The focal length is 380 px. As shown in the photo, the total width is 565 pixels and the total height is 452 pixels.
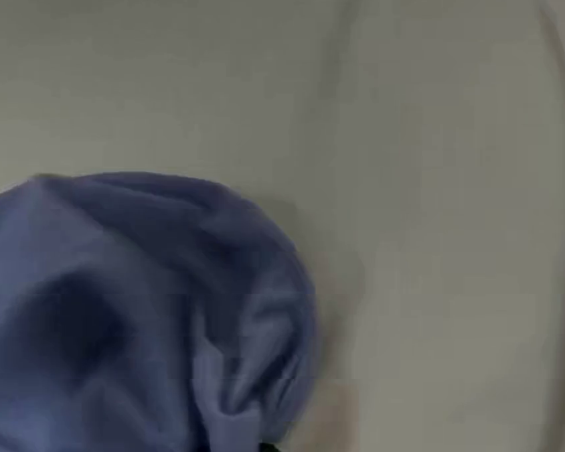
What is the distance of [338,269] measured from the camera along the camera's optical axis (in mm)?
143

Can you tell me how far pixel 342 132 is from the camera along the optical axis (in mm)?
184

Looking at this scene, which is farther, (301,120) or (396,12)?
(396,12)

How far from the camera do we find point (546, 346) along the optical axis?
5.16 inches

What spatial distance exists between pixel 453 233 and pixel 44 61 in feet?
0.93

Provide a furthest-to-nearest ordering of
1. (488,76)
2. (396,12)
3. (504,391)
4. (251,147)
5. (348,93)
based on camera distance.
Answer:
(396,12) > (488,76) > (348,93) > (251,147) > (504,391)

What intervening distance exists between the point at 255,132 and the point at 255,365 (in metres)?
0.12

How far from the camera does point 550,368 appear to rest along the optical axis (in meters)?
0.13

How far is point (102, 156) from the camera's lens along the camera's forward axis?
0.563 feet

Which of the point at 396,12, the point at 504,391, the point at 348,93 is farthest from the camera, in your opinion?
the point at 396,12

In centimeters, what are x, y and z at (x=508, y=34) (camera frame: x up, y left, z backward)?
(17.7, -20.3, -27.9)

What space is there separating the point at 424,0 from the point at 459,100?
15.3 cm

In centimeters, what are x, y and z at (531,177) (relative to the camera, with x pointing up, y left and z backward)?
(3.2, -13.6, -18.1)

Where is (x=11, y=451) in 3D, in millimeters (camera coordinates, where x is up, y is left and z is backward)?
(-80, 99, -95)

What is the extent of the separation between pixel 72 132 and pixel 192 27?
0.12m

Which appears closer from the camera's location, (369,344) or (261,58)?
(369,344)

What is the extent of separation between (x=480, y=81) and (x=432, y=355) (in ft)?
0.63

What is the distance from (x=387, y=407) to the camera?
0.12m

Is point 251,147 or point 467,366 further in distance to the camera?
point 251,147

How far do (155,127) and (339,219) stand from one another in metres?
0.10

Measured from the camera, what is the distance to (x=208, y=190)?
13.3 cm

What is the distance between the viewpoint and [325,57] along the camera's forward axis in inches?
8.73

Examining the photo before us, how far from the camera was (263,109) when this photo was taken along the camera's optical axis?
19.1cm
